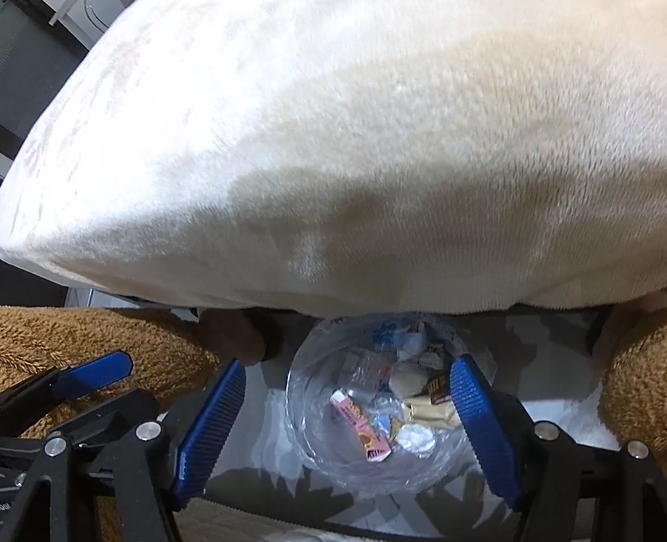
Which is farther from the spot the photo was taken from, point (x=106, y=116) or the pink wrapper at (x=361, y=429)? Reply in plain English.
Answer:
The pink wrapper at (x=361, y=429) sits farther back.
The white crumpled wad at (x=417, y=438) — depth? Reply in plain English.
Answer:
0.450 meters.
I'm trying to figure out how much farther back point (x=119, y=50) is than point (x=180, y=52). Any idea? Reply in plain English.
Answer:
Around 0.050 meters deeper.
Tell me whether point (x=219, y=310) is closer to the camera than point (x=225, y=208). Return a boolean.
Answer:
False
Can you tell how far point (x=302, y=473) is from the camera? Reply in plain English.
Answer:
0.533 meters from the camera.
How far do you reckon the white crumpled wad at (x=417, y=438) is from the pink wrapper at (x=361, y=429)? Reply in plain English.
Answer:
Roughly 0.085 meters.
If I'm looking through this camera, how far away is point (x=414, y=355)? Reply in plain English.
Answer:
Around 0.483 meters.
